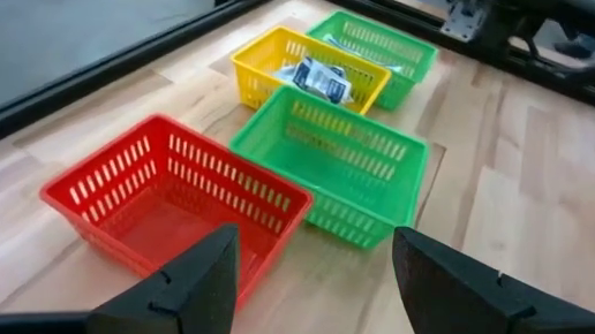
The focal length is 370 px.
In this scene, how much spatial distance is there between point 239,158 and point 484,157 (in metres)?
0.371

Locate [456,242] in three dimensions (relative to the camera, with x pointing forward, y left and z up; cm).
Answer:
(40.2, -17.0, -8.1)

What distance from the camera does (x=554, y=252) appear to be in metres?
0.419

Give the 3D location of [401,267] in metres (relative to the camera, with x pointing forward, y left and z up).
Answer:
(0.099, -0.028, -0.027)

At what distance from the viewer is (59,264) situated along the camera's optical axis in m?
0.283

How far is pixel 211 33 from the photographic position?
0.591m

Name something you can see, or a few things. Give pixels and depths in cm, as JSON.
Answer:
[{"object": "bins", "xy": [273, 173], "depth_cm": 29.7}]

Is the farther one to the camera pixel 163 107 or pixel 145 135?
pixel 163 107

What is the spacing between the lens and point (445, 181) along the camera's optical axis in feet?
1.532

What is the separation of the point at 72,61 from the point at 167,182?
6.160 feet

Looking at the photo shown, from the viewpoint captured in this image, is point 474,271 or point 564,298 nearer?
point 474,271

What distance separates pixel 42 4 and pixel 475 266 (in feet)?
9.218

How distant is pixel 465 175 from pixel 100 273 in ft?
1.394

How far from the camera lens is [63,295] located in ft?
0.874

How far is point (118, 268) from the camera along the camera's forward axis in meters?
0.291

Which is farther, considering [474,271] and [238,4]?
[238,4]

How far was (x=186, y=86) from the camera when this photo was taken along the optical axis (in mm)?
482

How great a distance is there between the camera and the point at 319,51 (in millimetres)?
481
